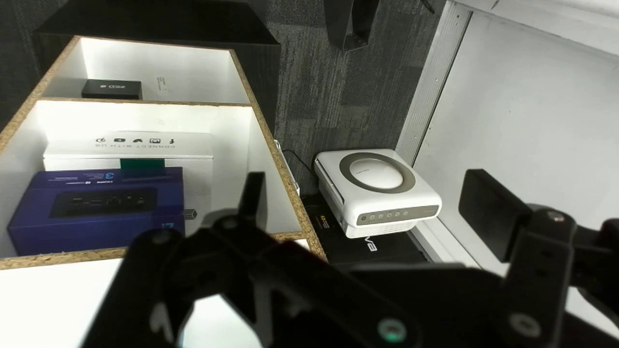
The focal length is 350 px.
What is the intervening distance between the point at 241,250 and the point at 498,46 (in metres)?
1.169

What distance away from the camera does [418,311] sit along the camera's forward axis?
0.264ft

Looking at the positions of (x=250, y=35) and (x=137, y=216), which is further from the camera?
(x=250, y=35)

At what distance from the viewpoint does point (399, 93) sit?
133.9 centimetres

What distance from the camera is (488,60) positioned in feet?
3.532

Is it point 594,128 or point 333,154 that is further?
point 333,154

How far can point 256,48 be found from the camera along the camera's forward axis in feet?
2.428

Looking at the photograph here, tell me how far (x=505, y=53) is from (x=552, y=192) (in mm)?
413

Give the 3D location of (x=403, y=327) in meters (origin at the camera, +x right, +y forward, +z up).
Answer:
(0.017, 0.066, -0.029)

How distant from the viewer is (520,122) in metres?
0.994

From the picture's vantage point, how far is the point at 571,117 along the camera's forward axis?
33.96 inches

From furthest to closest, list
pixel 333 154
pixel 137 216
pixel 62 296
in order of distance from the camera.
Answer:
pixel 333 154 → pixel 137 216 → pixel 62 296

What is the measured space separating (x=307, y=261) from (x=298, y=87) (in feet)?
3.854

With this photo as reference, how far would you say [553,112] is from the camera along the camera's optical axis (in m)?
0.903

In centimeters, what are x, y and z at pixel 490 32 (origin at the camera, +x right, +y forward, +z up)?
(53.9, 106.5, 42.9)

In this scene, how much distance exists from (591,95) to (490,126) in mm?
290

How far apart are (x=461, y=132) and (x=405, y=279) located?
1.234 meters

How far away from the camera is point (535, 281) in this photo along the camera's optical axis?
0.257ft

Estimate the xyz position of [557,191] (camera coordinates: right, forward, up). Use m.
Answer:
(0.632, 0.909, -0.041)

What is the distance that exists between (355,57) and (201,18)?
0.556m

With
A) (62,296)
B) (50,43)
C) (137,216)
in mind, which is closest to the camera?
(62,296)

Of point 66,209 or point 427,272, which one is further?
point 66,209

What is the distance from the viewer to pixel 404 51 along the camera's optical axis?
1.244 m
